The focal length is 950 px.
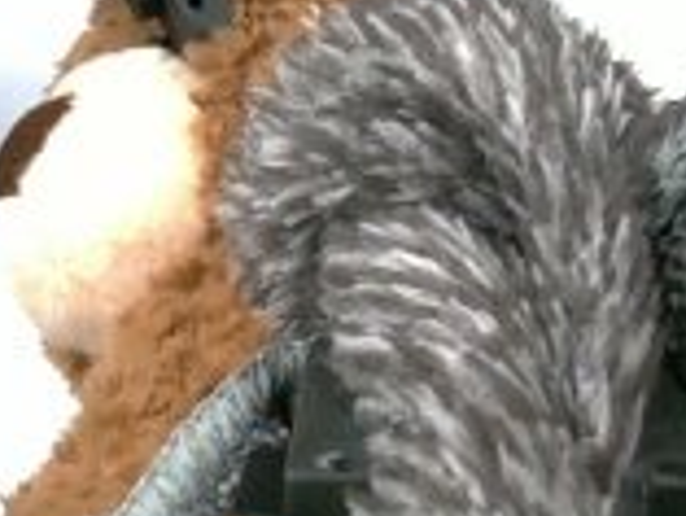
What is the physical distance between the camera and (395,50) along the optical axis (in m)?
0.097

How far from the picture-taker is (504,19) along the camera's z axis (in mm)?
97

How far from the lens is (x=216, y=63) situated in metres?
0.187

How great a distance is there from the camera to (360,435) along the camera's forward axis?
8.1 cm

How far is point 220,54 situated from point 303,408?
114 millimetres

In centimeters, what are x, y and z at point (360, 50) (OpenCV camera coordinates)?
(0.2, -2.1, 9.9)

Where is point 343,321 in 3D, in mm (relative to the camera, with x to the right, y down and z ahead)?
(0, 6, 88)

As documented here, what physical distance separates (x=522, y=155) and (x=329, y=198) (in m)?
0.020

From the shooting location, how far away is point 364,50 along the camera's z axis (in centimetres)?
9.9

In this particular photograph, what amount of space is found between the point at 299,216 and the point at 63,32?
1.166ft

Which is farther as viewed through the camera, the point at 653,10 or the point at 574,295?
the point at 653,10

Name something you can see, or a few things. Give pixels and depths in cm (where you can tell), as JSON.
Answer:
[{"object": "grey garment", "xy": [482, 461], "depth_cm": 7.3}, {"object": "bear", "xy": [176, 216]}]

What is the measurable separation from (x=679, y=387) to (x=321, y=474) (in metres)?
0.037

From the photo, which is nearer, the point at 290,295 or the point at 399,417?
the point at 399,417

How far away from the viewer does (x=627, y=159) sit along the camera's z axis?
0.091 m

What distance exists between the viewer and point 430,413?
0.077 meters

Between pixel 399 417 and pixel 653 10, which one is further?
pixel 653 10

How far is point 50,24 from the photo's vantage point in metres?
0.431
